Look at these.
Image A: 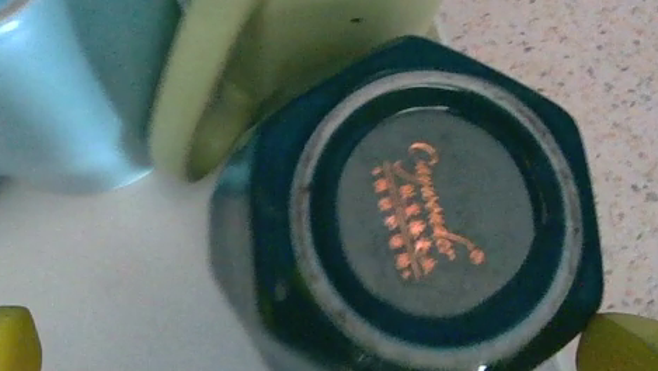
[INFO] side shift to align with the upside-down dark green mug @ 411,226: 0.6 inches to the right
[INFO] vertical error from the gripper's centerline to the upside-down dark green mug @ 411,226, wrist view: 0.9 inches up
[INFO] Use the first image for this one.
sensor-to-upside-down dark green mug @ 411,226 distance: 3.4 inches
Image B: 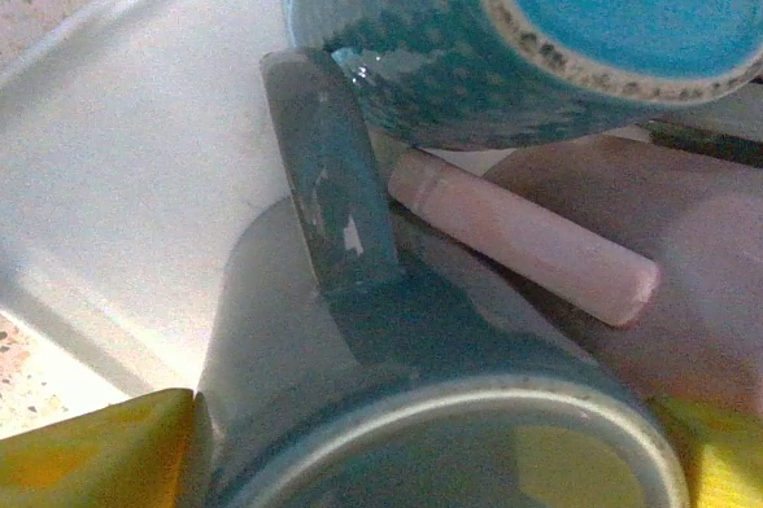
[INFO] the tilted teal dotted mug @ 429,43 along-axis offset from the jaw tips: 0.2 inches
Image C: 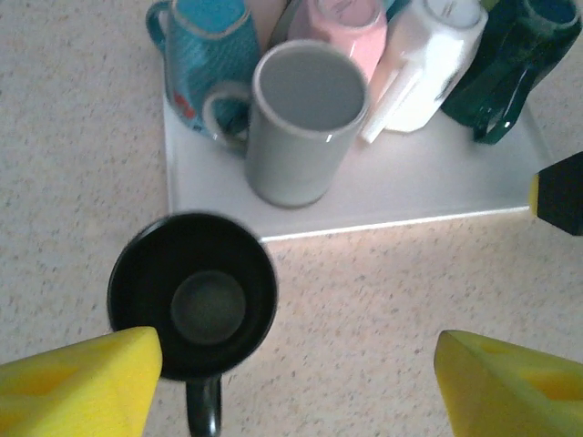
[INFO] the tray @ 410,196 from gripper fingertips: 10.7 inches
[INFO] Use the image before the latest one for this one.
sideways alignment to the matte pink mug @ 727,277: 2.2 inches to the right
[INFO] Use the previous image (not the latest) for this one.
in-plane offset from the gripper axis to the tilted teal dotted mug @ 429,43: 0.0 inches to the right, 2.6 inches up
